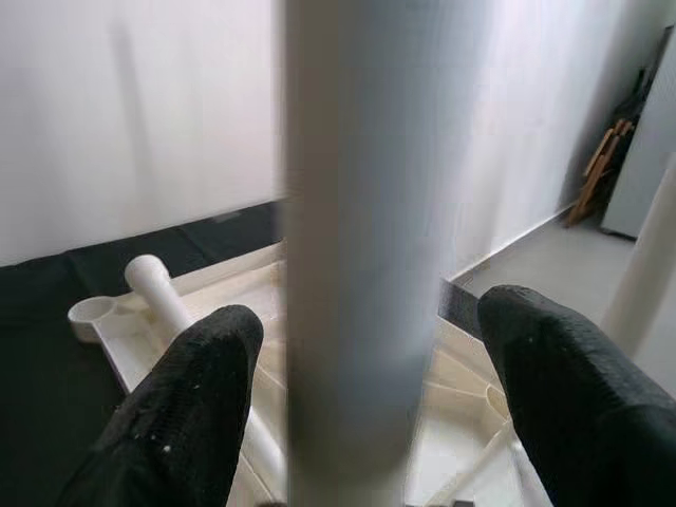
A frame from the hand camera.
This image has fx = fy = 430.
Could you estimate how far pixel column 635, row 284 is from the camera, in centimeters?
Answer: around 33.6 centimeters
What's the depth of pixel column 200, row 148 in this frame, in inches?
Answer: around 31.2 inches
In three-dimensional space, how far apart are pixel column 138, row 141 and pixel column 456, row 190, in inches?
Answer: around 29.8 inches
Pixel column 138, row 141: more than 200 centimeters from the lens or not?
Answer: no
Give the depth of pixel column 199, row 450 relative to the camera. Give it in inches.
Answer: around 2.6 inches
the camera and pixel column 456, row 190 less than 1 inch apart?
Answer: no
